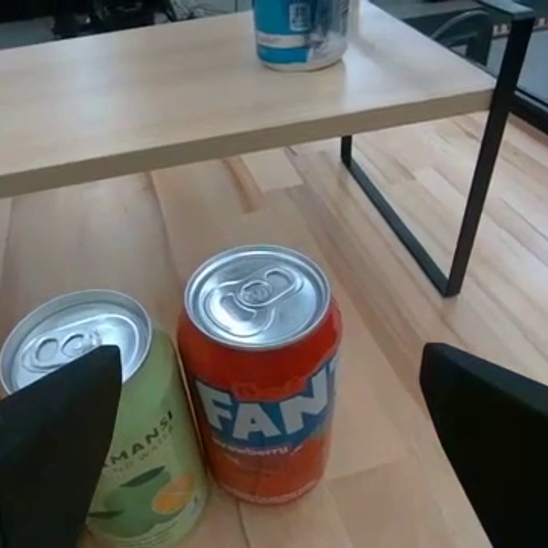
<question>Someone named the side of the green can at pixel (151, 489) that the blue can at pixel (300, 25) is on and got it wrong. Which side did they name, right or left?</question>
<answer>left</answer>
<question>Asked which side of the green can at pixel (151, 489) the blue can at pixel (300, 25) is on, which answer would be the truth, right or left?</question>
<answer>right</answer>
